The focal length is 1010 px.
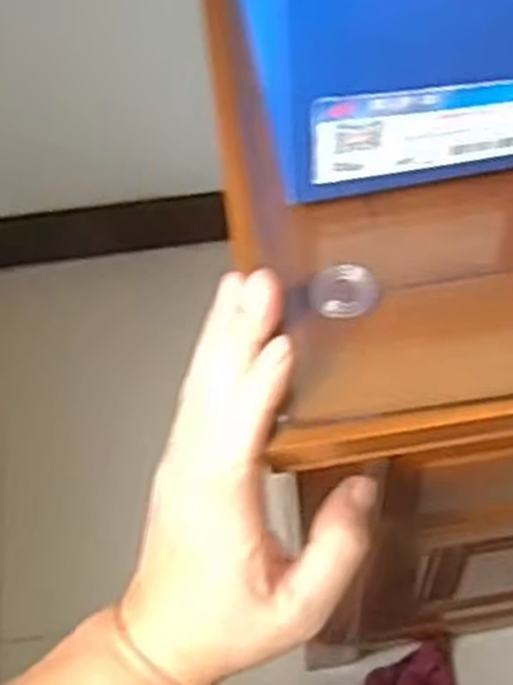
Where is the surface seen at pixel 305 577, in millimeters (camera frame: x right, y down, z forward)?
(19, 89, 393)

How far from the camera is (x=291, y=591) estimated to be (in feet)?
1.281

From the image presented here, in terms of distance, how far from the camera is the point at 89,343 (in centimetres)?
88.6

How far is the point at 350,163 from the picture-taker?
1.214 feet

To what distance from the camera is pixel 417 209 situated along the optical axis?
0.414 meters

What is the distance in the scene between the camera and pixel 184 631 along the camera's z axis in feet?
1.326

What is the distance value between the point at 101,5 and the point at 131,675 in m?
0.720

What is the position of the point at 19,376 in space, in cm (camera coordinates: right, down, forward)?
(-20.4, 2.7, 89.1)

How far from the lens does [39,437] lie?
2.884 ft

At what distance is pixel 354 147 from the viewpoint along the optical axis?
1.186 feet

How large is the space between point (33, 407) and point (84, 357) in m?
0.061

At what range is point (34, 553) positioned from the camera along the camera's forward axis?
0.856m

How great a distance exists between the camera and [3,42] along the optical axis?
0.923 meters

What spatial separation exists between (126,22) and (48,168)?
0.161m

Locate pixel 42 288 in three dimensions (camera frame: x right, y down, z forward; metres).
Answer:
(-0.187, -0.049, 0.900)
